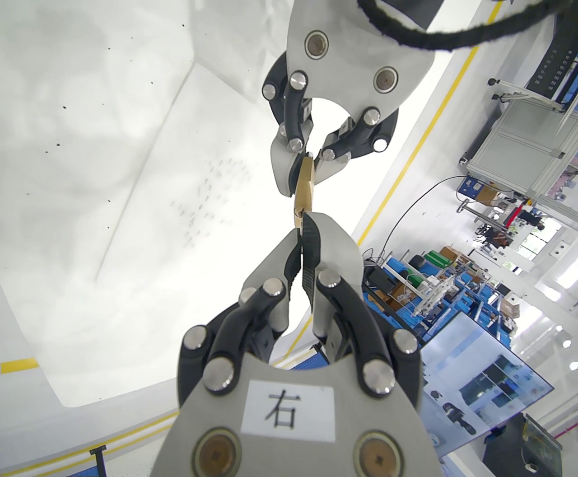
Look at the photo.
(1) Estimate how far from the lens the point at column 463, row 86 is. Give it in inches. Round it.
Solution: 71 in
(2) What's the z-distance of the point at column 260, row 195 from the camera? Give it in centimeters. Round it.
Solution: 32 cm
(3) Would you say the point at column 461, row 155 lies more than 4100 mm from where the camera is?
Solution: No
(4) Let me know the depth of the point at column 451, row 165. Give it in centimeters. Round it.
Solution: 259 cm
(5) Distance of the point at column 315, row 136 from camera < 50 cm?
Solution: Yes
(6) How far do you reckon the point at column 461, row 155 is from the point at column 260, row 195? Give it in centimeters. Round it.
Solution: 318 cm
